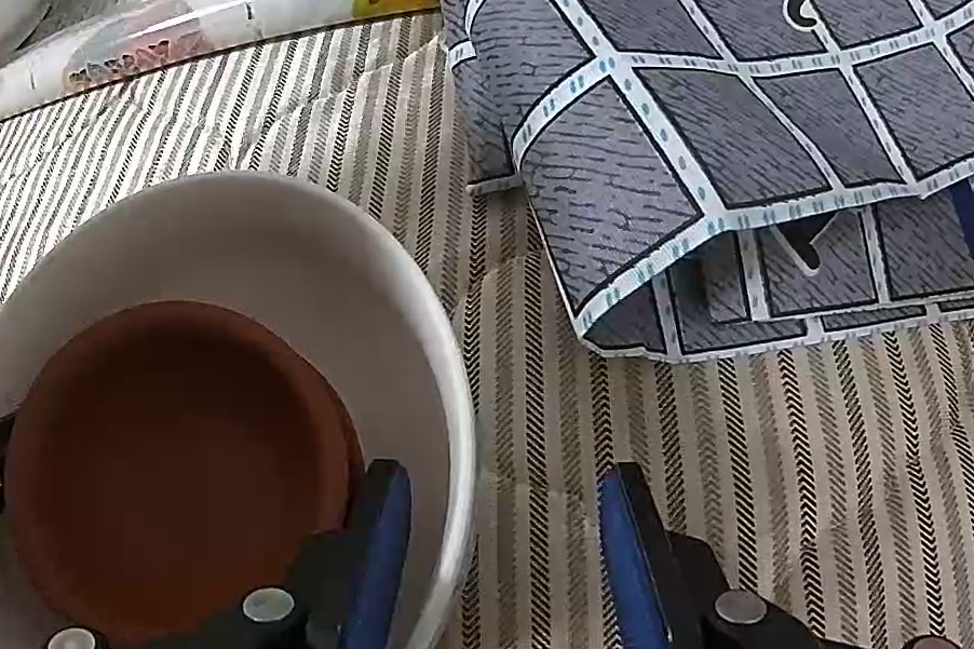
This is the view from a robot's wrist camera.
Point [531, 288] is 0.000m above the work surface.
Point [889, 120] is 0.031m above the work surface.
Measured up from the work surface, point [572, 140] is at 0.053m.
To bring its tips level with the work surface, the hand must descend 0.024m.
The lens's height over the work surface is 0.154m.
